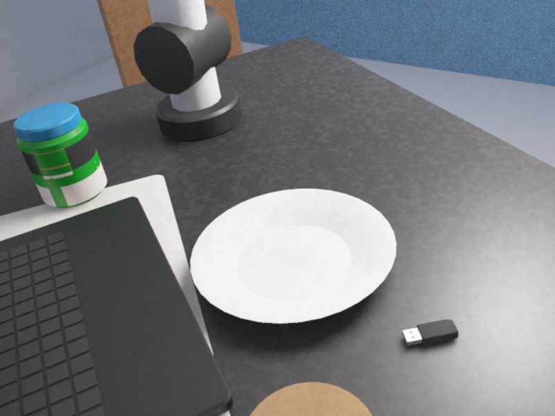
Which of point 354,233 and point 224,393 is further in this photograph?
point 354,233

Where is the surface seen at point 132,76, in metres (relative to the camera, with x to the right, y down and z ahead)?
(-0.475, -0.428, 1.810)

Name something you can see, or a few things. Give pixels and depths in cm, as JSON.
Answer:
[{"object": "jar", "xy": [61, 155], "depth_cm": 61.1}, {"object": "USB stick", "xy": [431, 333], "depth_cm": 42.3}, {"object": "plate", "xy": [293, 256], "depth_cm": 52.5}]

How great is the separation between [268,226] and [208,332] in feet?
0.460

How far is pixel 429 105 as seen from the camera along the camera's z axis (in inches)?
29.55

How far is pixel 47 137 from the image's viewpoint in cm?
59.9

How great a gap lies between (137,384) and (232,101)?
17.56 inches

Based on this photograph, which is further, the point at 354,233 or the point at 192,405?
the point at 354,233

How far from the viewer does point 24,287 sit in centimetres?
52.4

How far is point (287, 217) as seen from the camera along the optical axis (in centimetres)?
57.0

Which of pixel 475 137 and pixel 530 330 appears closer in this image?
pixel 530 330

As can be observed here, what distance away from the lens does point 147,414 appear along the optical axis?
39.2 centimetres

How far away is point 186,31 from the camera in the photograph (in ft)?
2.240

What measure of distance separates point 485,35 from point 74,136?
2366 mm

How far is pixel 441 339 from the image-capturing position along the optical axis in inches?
16.64

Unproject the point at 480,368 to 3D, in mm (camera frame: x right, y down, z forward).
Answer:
(147, 117, 403)

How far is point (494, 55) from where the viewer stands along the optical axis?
2.561 meters

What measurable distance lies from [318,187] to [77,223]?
0.269 m
